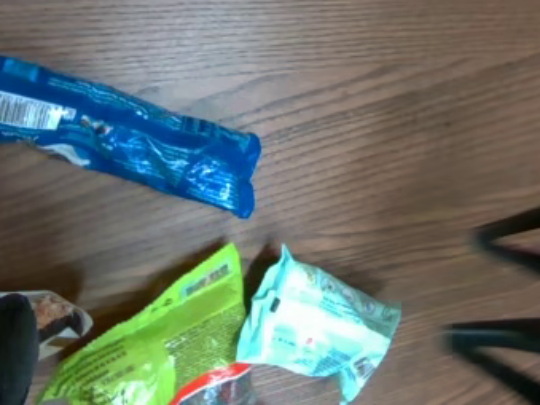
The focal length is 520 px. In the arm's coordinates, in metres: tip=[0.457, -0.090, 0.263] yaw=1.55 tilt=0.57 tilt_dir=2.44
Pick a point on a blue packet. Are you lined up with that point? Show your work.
Blue packet: at (10, 101)
Spot straight below the gripper: (150, 183)
Gap right in the picture ≈ -0.077 m
Gap up in the picture ≈ 0.048 m
Picture right, in the arm's axes = (cos(yaw), sin(yaw)) = (cos(1.55), sin(1.55)) = (0.021, 1.000)
Picture up, in the arm's axes = (-sin(yaw), cos(yaw)) = (-1.000, 0.021)
Move = gap right · picture right + gap up · picture up = -0.077 · (0.021, 1.000) + 0.048 · (-1.000, 0.021) = (-0.050, -0.076) m
Goal = tip + move = (0.457, -0.090) + (-0.050, -0.076) = (0.407, -0.166) m
Distance to move = √((-0.050)² + (-0.076)²) = 0.091 m
Lined up (within 0.02 m)? 0.091 ≥ 0.02, so no
